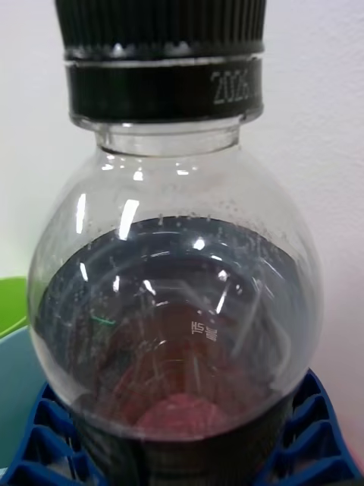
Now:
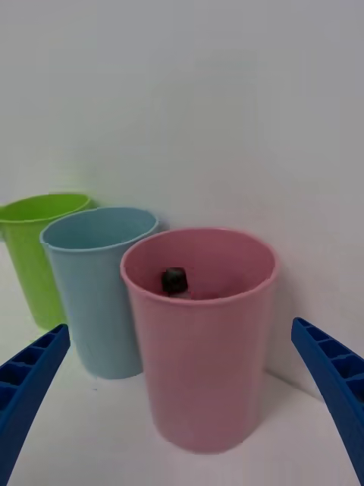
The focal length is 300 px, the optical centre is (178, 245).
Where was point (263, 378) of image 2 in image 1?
out of view
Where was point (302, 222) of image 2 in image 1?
out of view
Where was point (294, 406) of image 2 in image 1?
out of view
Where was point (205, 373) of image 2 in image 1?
out of view
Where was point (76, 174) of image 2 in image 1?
[25, 253]
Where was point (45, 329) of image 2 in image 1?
out of view
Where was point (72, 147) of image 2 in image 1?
[15, 219]
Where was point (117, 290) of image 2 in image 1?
out of view
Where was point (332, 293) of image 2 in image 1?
out of view
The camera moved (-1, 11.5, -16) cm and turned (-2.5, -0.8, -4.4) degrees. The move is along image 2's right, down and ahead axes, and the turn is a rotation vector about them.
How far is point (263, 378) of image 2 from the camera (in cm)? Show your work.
In image 1: out of view, so can't triangulate
Depth by eye ≈ 43.7 cm
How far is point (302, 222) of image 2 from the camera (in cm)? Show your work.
In image 1: out of view, so can't triangulate
Depth by eye ≈ 33.2 cm
